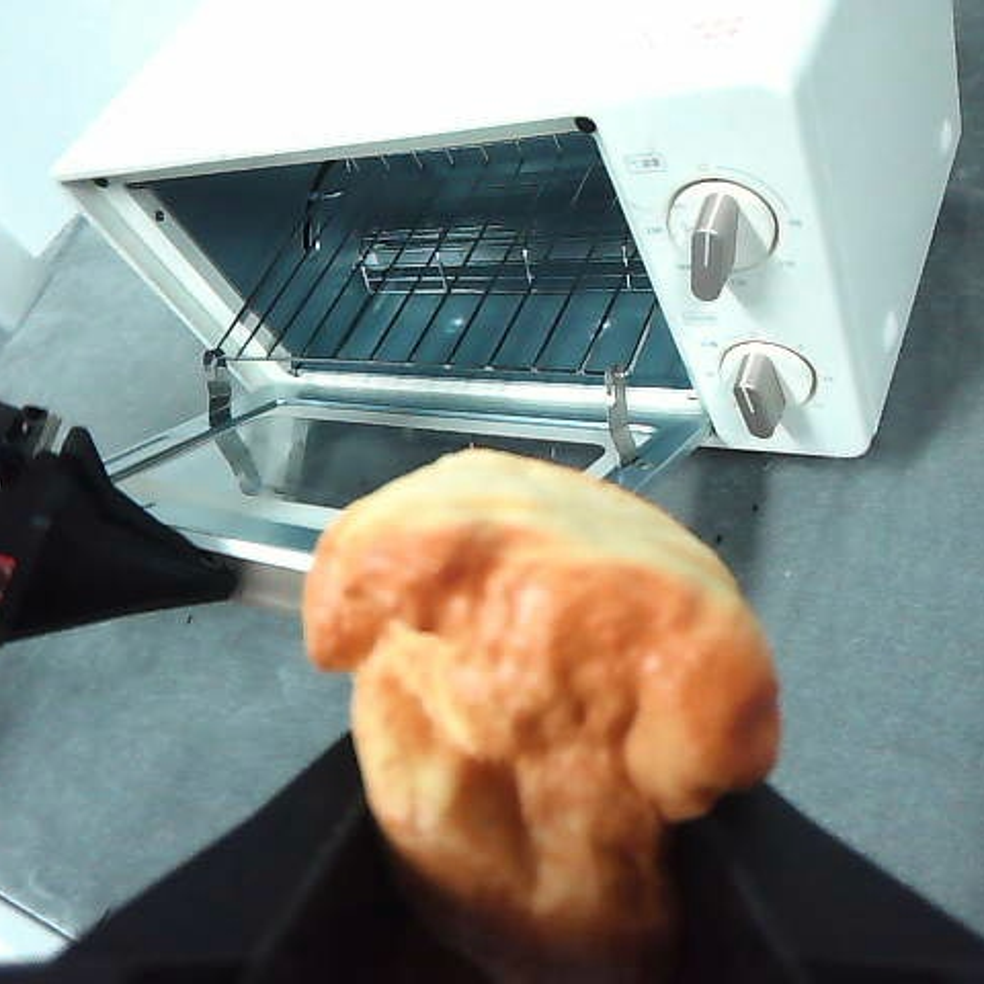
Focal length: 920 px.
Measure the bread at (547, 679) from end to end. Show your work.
True span ~ 5.2 cm
Endpoints: (445, 457), (669, 943)
Apparent span = sqrt((669 - 445)**2 + (943 - 457)**2) = 535 px
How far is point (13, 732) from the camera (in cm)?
52.5
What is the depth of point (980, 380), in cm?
40.8
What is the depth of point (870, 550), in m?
0.38
